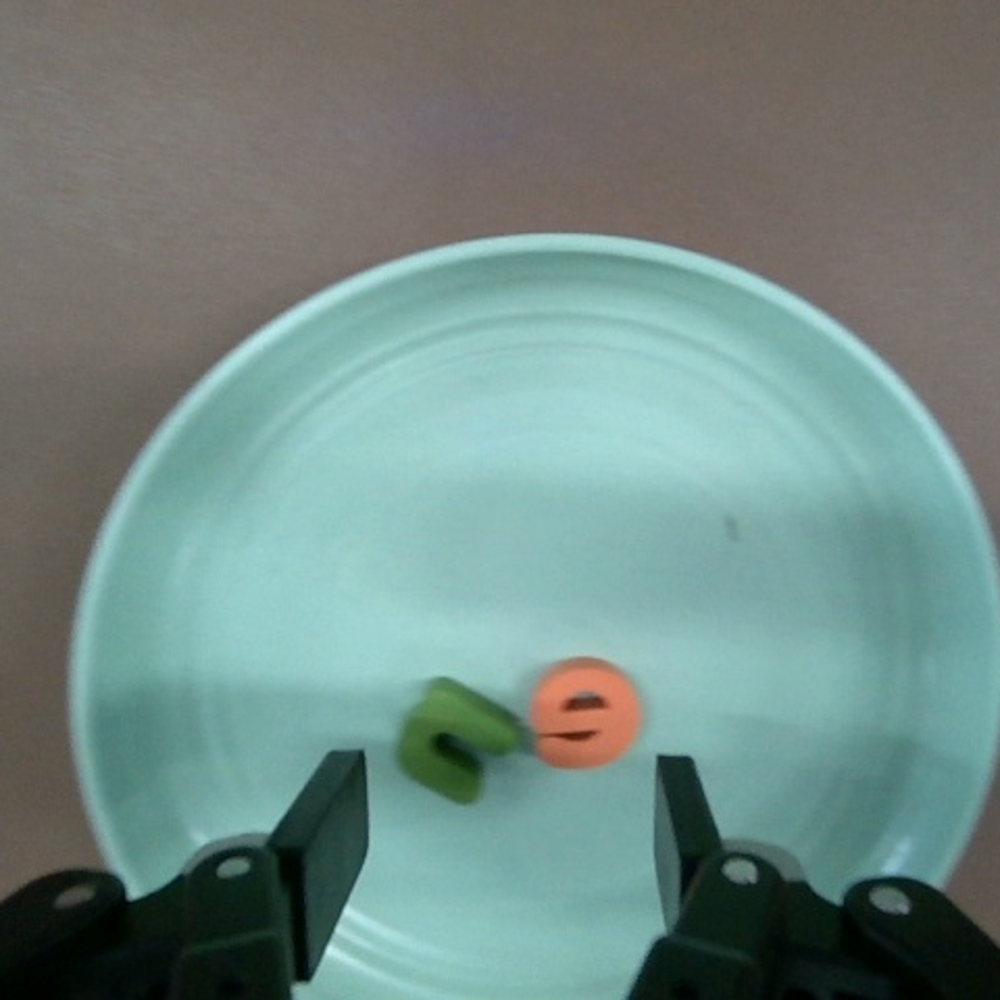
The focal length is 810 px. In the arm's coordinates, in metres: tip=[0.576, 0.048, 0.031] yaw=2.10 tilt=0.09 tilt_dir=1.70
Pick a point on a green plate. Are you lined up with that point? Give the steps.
Green plate: at (521, 417)
Spot straight below the gripper: (511, 741)
Error right in the picture ≈ 0.005 m
Error up in the picture ≈ 0.076 m
Picture right, in the arm's axes = (cos(yaw), sin(yaw)) = (cos(2.10), sin(2.10)) = (-0.505, 0.863)
Picture up, in the arm's axes = (-sin(yaw), cos(yaw)) = (-0.863, -0.505)
Move = error right × picture right + error up × picture up = 0.005 × (-0.505, 0.863) + 0.076 × (-0.863, -0.505) = (-0.068, -0.034) m
New position = tip + move = (0.576, 0.048) + (-0.068, -0.034) = (0.508, 0.014) m
Distance to move = √((-0.068)² + (-0.034)²) = 0.076 m
Lined up (within 0.02 m)? 0.076 ≥ 0.02, so no
